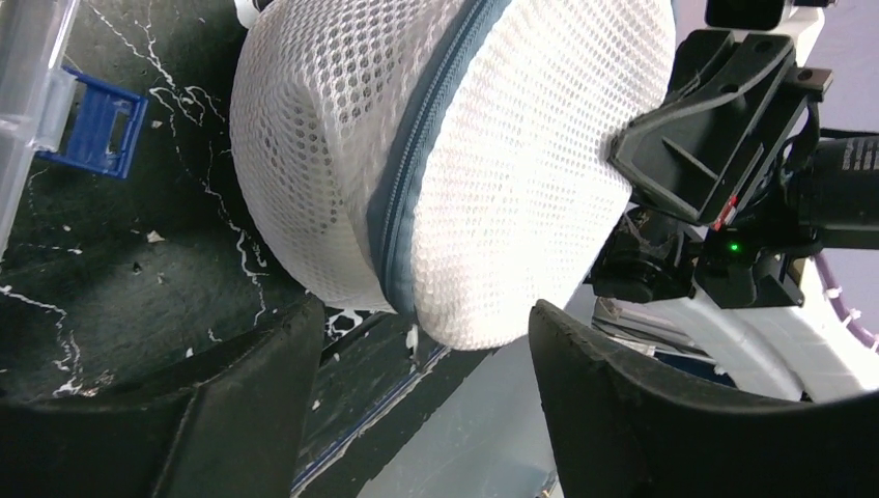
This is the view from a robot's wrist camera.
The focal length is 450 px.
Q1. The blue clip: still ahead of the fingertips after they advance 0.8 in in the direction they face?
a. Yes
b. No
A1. a

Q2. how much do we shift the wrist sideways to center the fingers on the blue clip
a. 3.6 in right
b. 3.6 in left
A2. b

